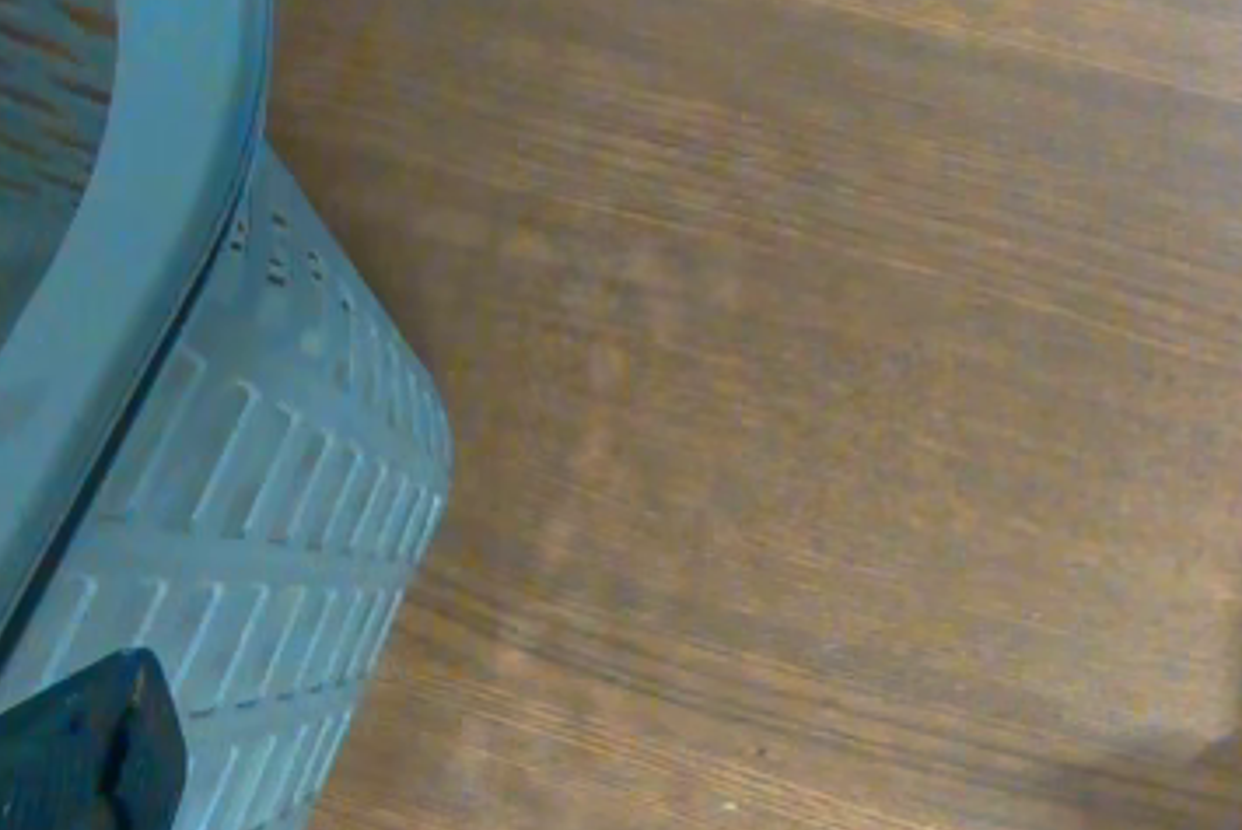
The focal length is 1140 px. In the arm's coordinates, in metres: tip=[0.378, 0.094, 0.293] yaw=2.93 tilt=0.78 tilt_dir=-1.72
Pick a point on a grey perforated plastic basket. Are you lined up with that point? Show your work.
Grey perforated plastic basket: at (36, 422)
Where the gripper would land if lowered straight down: (795, 689)
Gap right in the image ≈ -0.084 m
Gap up in the image ≈ 0.030 m
Image right, in the arm's axes = (cos(yaw), sin(yaw)) = (cos(2.93), sin(2.93)) = (-0.978, 0.210)
Image up, in the arm's axes = (-sin(yaw), cos(yaw)) = (-0.210, -0.978)
Move = gap right · image right + gap up · image up = -0.084 · (-0.978, 0.210) + 0.030 · (-0.210, -0.978) = (0.076, -0.047) m
New position = tip + move = (0.378, 0.094) + (0.076, -0.047) = (0.454, 0.047) m
Distance to move = √(0.076² + (-0.047)²) = 0.089 m
Lined up (within 0.02 m)? 0.089 ≥ 0.02, so no
